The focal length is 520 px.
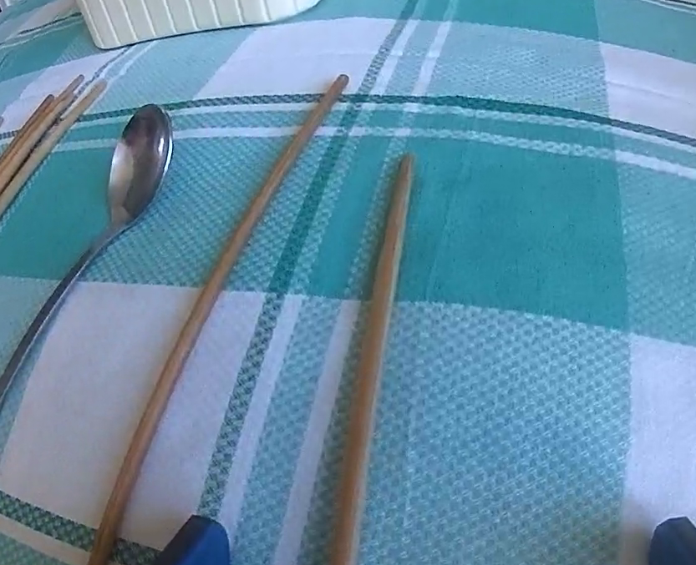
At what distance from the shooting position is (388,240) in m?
0.148

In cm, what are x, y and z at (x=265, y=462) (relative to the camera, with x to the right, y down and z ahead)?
(-2.1, 4.3, 11.8)

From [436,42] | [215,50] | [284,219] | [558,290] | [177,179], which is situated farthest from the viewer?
[215,50]

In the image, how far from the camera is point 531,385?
11.8cm

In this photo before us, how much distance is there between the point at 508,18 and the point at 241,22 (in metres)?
0.141

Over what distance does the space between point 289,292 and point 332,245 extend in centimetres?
2.0

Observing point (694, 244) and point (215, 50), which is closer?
point (694, 244)

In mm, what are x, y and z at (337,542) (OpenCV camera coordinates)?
(-4, 57, 103)

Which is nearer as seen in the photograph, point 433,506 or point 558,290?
point 433,506

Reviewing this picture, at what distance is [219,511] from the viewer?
0.112 meters

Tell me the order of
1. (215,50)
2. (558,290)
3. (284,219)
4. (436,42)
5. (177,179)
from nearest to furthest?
(558,290), (284,219), (177,179), (436,42), (215,50)

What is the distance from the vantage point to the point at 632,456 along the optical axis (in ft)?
0.337

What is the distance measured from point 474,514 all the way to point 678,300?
0.085m

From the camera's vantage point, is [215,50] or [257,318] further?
[215,50]

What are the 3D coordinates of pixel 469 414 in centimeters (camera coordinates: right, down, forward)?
(2.9, 3.1, 11.7)

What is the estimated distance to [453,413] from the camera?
0.117 meters

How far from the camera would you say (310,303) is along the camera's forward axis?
0.467ft

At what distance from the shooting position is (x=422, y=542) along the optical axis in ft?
0.332

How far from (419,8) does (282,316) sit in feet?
0.637

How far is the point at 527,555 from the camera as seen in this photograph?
9.5 centimetres

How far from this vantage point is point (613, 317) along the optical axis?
0.125m

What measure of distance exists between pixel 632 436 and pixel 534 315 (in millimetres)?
41

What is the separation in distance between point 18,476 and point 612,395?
6.75 inches
